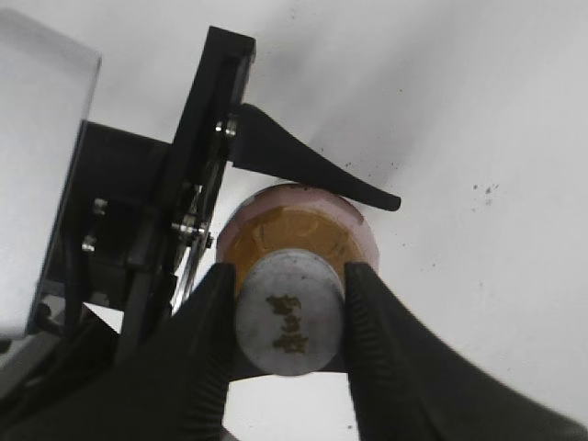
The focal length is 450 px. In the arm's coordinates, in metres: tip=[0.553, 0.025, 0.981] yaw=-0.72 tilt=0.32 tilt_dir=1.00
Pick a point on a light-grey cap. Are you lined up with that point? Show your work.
Light-grey cap: at (288, 313)
Where the gripper would land: (291, 298)
Offset right in the image ≈ -0.001 m
Offset up in the image ≈ 0.000 m
Image right, in the arm's axes = (cos(yaw), sin(yaw)) = (cos(-0.72), sin(-0.72)) = (0.752, -0.659)
Image up, in the arm's axes = (-sin(yaw), cos(yaw)) = (0.659, 0.752)
Move = offset right * image right + offset up * image up = -0.001 * (0.752, -0.659) + 0.000 * (0.659, 0.752) = (-0.001, 0.001) m
Target = tip + move = (0.553, 0.025) + (-0.001, 0.001) = (0.552, 0.026) m
Length of the move = sqrt((-0.001)^2 + 0.001^2) = 0.001 m
Lined up (within 0.02 m)? 0.001 < 0.02, so yes
